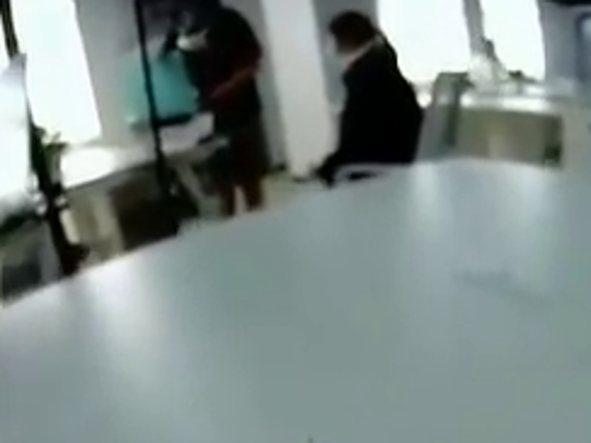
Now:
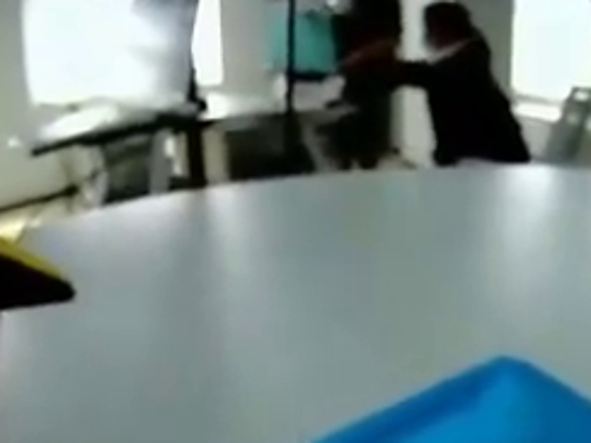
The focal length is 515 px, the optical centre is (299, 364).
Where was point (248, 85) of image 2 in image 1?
[120, 138]
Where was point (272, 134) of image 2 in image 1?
[149, 184]
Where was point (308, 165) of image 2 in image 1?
[191, 208]
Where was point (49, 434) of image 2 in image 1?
out of view
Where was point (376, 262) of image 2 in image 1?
[214, 338]
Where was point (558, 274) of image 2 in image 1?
[403, 304]
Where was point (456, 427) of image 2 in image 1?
out of view
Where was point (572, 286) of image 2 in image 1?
[418, 315]
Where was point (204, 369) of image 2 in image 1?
out of view
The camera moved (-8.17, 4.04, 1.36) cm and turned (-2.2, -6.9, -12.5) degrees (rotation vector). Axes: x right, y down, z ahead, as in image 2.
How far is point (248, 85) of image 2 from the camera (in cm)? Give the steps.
Match in image 1: (120, 138)
Lens distortion: too large to triangulate
Depth by eye ≈ 361.0 cm
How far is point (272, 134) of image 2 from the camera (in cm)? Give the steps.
Match in image 1: (149, 184)
Lens distortion: too large to triangulate
Depth by eye ≈ 248.4 cm
